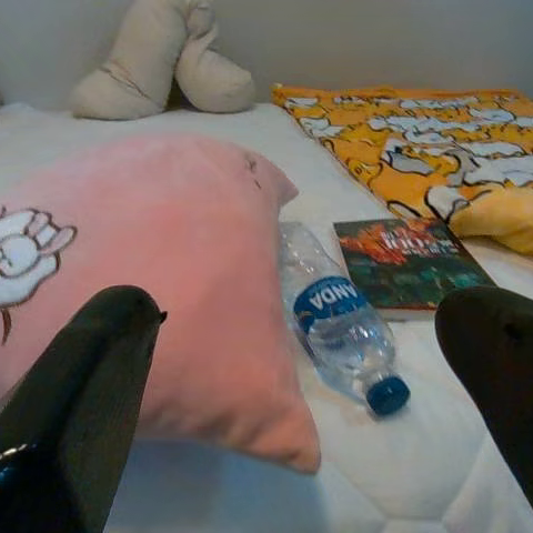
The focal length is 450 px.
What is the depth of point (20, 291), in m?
0.241
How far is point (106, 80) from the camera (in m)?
1.129
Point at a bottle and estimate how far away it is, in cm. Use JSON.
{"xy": [341, 317], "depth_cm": 35.8}
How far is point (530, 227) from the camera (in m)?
0.494
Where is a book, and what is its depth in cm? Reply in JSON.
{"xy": [408, 260], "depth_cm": 48.7}
